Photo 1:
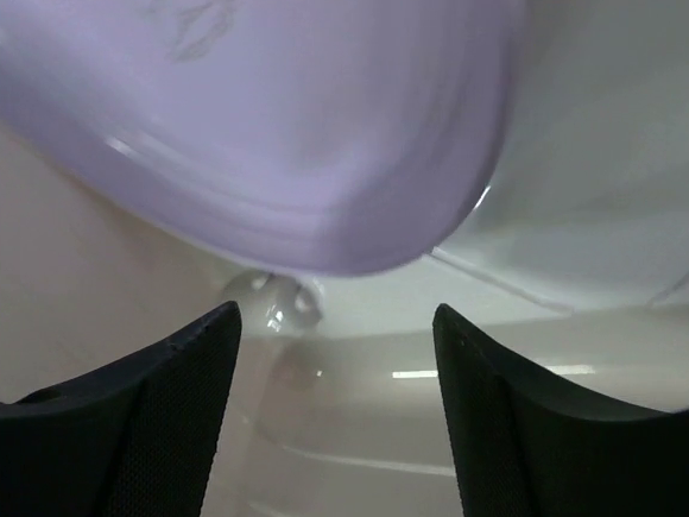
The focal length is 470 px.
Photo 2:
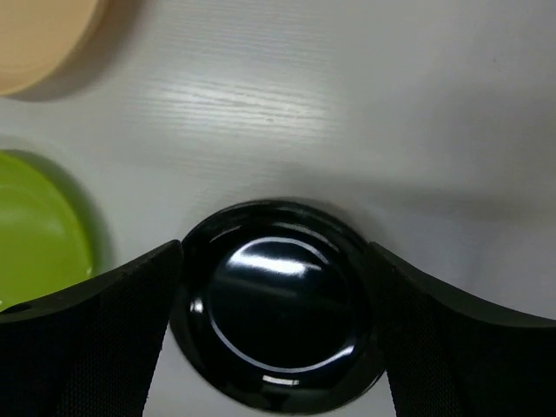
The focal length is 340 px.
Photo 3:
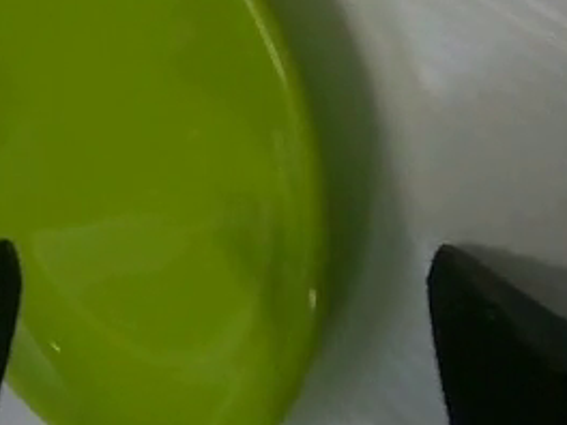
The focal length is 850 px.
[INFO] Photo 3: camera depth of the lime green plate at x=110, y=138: 19.1 centimeters
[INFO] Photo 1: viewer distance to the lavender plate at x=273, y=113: 15.1 centimeters
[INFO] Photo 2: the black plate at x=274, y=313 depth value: 22.1 centimeters
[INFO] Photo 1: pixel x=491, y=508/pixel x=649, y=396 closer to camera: pixel x=491, y=508
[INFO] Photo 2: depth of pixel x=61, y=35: 21.9 centimeters
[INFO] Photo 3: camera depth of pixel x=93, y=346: 21.7 centimeters
